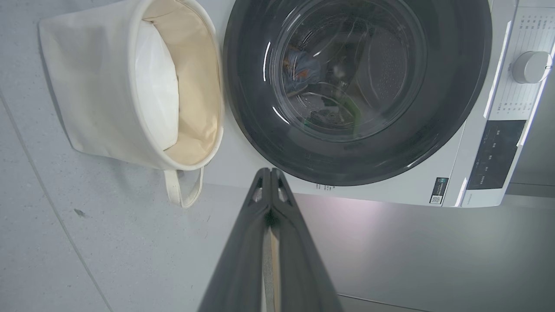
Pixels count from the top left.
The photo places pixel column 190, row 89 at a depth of 37 centimetres.
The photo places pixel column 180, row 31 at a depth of 31 centimetres.
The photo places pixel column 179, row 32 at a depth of 31 centimetres.
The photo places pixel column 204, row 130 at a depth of 40 centimetres.
